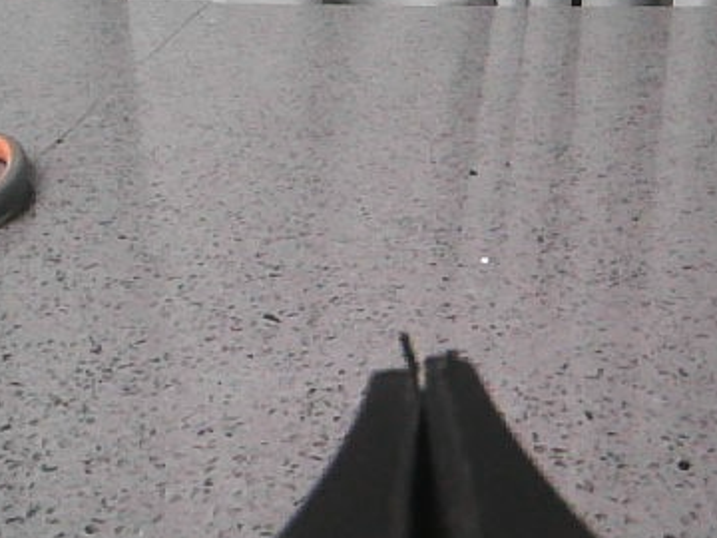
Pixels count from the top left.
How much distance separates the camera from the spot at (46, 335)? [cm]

30.0cm

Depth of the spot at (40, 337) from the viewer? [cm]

30.0cm

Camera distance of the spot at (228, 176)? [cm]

39.3cm

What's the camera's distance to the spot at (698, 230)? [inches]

13.1in

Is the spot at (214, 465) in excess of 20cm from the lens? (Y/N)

Y

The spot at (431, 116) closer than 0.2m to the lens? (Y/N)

N

